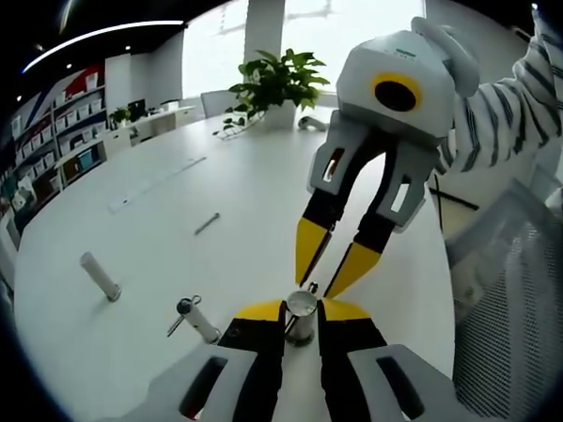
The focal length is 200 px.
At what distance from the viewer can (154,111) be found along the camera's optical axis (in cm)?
270.3

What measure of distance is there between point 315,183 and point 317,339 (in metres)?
0.13

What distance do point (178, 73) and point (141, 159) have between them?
4.17 m

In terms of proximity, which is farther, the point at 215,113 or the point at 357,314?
the point at 215,113

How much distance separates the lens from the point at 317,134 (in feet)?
2.39

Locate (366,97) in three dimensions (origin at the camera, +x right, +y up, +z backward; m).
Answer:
(0.046, 0.064, -0.091)

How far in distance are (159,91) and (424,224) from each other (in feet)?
18.43

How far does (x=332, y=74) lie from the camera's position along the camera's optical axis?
6.513 ft

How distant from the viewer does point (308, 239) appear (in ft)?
0.44

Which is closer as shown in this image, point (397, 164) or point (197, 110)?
point (397, 164)

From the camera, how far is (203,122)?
1051 millimetres

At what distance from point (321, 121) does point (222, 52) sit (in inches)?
123.24

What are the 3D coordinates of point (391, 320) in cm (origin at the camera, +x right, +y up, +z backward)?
(10.8, -11.0, -15.5)

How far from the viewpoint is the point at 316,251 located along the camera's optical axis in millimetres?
132

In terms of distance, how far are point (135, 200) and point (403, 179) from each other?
455mm

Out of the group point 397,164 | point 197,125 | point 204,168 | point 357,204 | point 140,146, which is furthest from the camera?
point 197,125

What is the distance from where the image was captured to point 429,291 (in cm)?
17.4

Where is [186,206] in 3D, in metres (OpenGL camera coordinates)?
(-0.168, 0.009, -0.323)

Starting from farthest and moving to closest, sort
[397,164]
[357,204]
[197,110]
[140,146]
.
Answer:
1. [197,110]
2. [140,146]
3. [357,204]
4. [397,164]

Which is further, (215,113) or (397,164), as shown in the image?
(215,113)

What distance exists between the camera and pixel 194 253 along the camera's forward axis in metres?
0.23

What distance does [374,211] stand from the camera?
119 mm

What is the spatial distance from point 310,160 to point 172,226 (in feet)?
1.19
